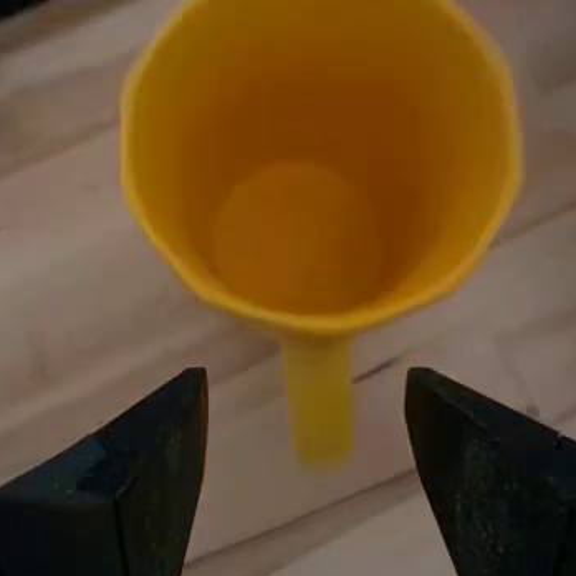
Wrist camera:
**Vertical offset of the orange mug @ (315, 174) w.r.t. gripper axis, gripper frame. I need it in metres. No need to be exact. Positive means up.**
+0.03

**By how much should the gripper move forward to bring its tips level with the orange mug @ (315, 174) (metres)? No need to be exact.**
0.11

